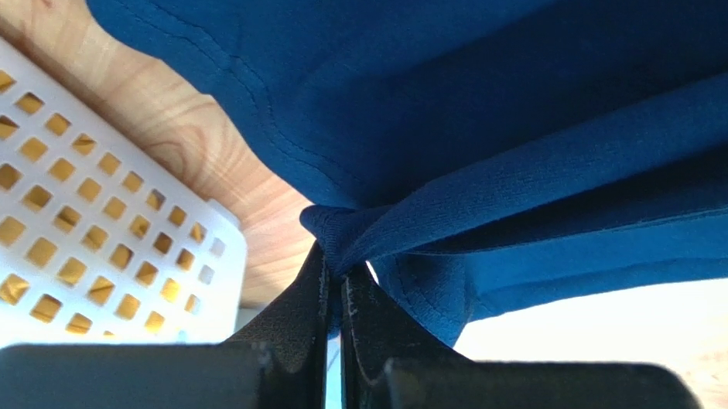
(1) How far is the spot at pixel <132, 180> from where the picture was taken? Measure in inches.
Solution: 7.1 in
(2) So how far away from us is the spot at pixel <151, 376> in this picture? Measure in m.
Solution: 0.032 m
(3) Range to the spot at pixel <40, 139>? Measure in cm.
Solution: 15.7 cm
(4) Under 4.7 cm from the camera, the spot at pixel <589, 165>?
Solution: no
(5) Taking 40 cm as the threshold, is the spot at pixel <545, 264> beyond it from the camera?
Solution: no
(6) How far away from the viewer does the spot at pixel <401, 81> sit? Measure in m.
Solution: 0.137 m
